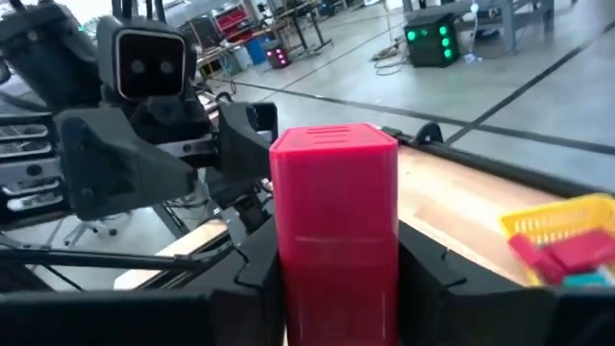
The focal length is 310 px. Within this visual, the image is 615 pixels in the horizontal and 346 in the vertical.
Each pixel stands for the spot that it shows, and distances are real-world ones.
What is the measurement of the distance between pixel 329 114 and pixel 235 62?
392.8 centimetres

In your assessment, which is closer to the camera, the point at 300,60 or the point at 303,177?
the point at 303,177

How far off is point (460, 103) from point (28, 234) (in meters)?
4.840

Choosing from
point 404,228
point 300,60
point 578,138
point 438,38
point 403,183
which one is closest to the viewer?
point 404,228

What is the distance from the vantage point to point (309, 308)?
0.073 meters

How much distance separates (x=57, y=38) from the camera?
217mm

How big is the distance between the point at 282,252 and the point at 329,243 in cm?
1.2

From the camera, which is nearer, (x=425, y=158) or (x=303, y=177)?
(x=303, y=177)

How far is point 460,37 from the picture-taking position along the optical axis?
330.1cm

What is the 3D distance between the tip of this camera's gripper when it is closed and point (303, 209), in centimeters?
4.4

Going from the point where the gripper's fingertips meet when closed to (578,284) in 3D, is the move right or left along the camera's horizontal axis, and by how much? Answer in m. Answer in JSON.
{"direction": "right", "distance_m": 0.258}

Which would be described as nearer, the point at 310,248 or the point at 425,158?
the point at 310,248

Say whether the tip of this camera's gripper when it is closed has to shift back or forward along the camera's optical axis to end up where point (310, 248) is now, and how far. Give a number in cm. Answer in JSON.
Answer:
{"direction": "back", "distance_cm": 3.9}

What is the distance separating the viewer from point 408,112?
2.741 meters

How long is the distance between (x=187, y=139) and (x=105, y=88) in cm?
6.2

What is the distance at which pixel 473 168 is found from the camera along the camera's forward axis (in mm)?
551

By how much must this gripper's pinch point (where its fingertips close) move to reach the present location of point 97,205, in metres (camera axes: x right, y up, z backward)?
(-0.124, 0.000, -0.059)

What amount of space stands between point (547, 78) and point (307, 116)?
2.274 metres

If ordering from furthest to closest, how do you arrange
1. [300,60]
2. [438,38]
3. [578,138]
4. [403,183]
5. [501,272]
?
[300,60] > [438,38] > [578,138] > [403,183] > [501,272]

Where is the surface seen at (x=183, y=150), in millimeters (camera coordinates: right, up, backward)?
(-84, 14, -211)

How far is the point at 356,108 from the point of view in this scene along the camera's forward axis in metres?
3.284

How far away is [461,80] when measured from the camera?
9.373 ft

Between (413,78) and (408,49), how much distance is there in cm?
41.7

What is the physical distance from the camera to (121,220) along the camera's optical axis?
3.184 m

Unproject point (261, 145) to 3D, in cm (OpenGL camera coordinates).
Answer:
(-2.5, 1.4, -17.6)

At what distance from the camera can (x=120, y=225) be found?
120.67 inches

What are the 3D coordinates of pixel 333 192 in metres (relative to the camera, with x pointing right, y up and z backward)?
(0.006, -0.005, -0.067)
